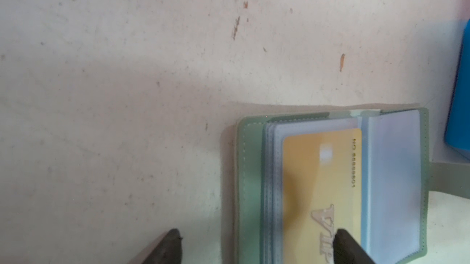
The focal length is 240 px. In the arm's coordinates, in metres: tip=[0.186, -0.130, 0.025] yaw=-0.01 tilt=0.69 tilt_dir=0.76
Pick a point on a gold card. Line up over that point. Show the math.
Gold card: pixel (315, 171)
Going straight down, the gripper lands at: (243, 235)
Offset right in the image ≈ 0.037 m
Offset up in the image ≈ 0.021 m
Image right, in the arm's axes = (cos(yaw), sin(yaw)) = (cos(-0.01), sin(-0.01)) = (1.000, -0.010)
Image up, in the arm's axes = (-sin(yaw), cos(yaw)) = (0.010, 1.000)
Move = offset right · image right + offset up · image up = 0.037 · (1.000, -0.010) + 0.021 · (0.010, 1.000) = (0.037, 0.021) m
New position = tip + move = (0.186, -0.130) + (0.037, 0.021) = (0.223, -0.109) m
Distance to move = √(0.037² + 0.021²) = 0.043 m
Lined up already (within 0.02 m)? 0.043 ≥ 0.02, so no
